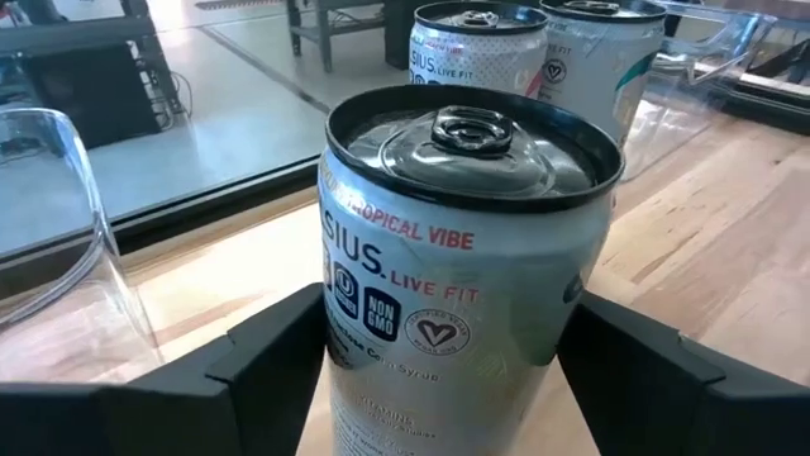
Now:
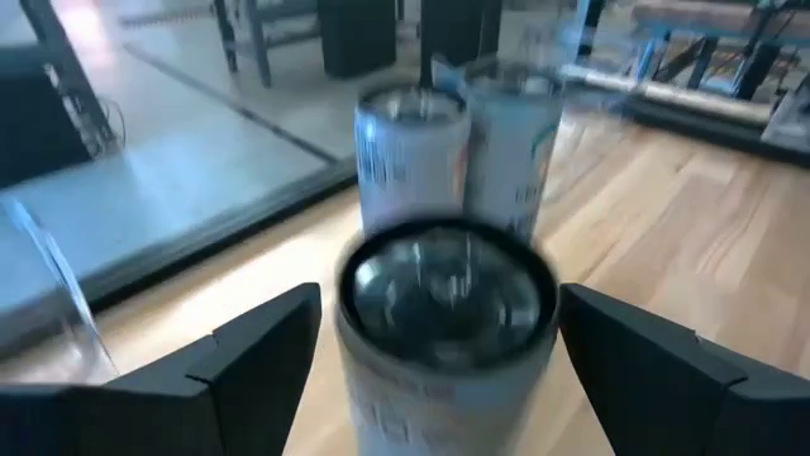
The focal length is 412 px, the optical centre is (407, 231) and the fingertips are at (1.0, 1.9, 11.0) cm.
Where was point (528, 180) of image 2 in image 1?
[608, 118]
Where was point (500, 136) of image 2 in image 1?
[581, 64]
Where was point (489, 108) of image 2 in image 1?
[570, 29]
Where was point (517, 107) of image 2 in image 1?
[605, 28]
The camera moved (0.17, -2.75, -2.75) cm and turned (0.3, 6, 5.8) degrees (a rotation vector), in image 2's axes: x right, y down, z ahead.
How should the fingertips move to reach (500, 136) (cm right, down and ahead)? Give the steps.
Match in image 1: (581, 64)
Lens distortion: small
With the camera's turn undone = (581, 64) rotated by (-0.3, -6, -5.8) degrees = (515, 58)
Parallax in y = 58 - 136 = -78 px
Pixels from centre = 58 - 231 = -173 px
Depth = (focal length · move down - pixels from centre · move ahead) / parallax = (412 · (-2.75) - (-173) · (-2.75)) / (-78) = (-1133 - 475.75) / (-78) = -1608.75 / (-78) = 20.6 cm
Right of the camera = (x - centre x) · depth / focal length = (500 - 407) · 20.6 / 412 = 4.7 cm
Down from the camera = (y - centre y) · depth / focal length = (136 - 231) · 20.6 / 412 = -4.8 cm
Offset = (right, down, depth) - fingertips = (4.7, -4.8, 20.6) - (1.0, 1.9, 11.0) = (3.7, -6.7, 9.6) cm
Is that point where the fingertips would close? no
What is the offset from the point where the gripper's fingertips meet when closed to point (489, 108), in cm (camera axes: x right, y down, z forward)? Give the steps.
Match in image 1: (570, 29)
Lens distortion: small
With the camera's turn undone = (570, 29) rotated by (-0.3, -6, -5.8) degrees = (502, 25)
Parallax in y = 25 - 108 = -83 px
Pixels from centre = 25 - 231 = -206 px
Depth = (focal length · move down - pixels from centre · move ahead) / parallax = (412 · (-2.75) - (-206) · (-2.75)) / (-83) = (-1133 - 566.5) / (-83) = -1699.5 / (-83) = 20.5 cm
Right of the camera = (x - centre x) · depth / focal length = (489 - 407) · 20.5 / 412 = 4.1 cm
Down from the camera = (y - centre y) · depth / focal length = (108 - 231) · 20.5 / 412 = -6.1 cm
Offset = (right, down, depth) - fingertips = (4.1, -6.1, 20.5) - (1.0, 1.9, 11.0) = (3.1, -8.0, 9.5) cm
Is that point where the fingertips would close? no
